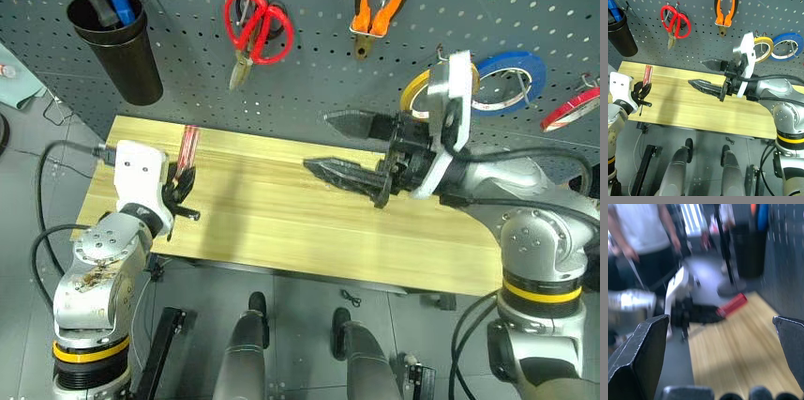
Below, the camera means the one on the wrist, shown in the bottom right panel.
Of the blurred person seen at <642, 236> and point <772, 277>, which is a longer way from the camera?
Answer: The blurred person seen at <642, 236>
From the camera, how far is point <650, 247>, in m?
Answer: 1.262 m
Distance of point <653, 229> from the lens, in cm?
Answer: 123.9 cm
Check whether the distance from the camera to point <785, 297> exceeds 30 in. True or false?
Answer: False
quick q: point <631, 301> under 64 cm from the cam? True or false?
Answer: True
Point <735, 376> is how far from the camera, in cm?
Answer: 34.4 cm
